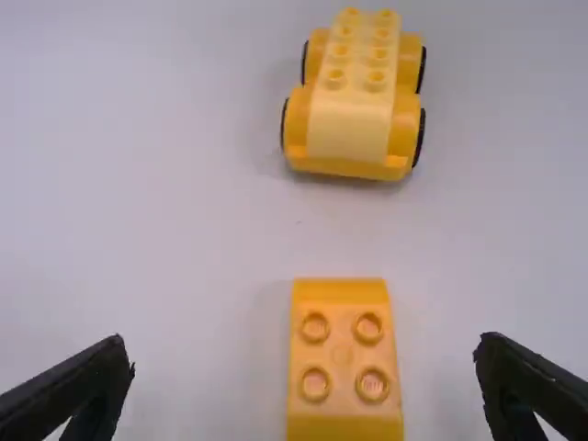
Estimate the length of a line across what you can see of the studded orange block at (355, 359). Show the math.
True span ~ 3.0 cm
Endpoints: (288, 359), (397, 359)
Apparent span = 397 - 288 = 109 px
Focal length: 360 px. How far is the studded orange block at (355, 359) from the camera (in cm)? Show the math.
Distance = focal length * true span / apparent span = 360 * 3.0 / 109 = 9.9 cm
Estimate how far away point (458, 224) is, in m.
0.151
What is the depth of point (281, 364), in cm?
12.5
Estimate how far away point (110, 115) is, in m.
0.203
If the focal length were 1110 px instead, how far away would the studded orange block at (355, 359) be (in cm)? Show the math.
Distance = focal length * true span / apparent span = 1110 * 3.0 / 109 = 30.6 cm
